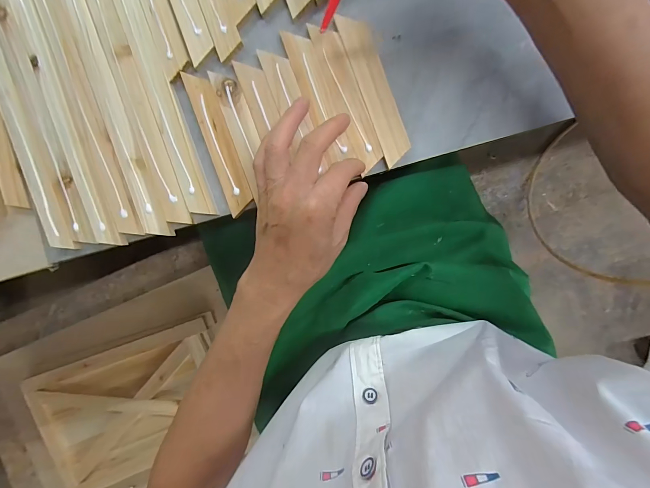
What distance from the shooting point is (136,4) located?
309mm

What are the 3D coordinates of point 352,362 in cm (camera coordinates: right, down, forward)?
(2.3, 9.9, 27.3)

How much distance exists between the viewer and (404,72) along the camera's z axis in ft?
0.967

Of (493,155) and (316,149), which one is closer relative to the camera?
(316,149)

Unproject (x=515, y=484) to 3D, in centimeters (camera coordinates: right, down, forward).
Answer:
(8.6, 10.9, 14.8)

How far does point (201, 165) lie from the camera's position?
12.48 inches

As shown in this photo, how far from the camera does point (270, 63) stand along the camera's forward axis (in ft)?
0.985

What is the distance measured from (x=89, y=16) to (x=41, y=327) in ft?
1.972

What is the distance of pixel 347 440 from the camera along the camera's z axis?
23.5cm

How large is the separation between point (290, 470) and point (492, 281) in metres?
0.277

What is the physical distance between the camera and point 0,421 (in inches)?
25.81

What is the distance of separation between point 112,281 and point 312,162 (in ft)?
1.849

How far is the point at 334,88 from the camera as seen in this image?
29.7 centimetres

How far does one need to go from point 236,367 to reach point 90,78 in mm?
311

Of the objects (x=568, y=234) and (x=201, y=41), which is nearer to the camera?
(x=201, y=41)

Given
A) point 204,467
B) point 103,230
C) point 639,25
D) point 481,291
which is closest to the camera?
point 639,25

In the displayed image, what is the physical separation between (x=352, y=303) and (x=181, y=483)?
0.727 ft

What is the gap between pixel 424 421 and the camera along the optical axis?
0.650ft

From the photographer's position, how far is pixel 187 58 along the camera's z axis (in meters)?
0.308

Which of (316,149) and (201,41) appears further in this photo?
(201,41)

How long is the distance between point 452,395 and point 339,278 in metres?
0.208

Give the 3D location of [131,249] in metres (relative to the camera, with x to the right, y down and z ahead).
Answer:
(-0.708, 0.020, 1.188)

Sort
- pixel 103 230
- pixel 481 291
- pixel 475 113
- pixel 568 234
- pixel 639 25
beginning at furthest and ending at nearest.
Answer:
1. pixel 568 234
2. pixel 481 291
3. pixel 103 230
4. pixel 475 113
5. pixel 639 25
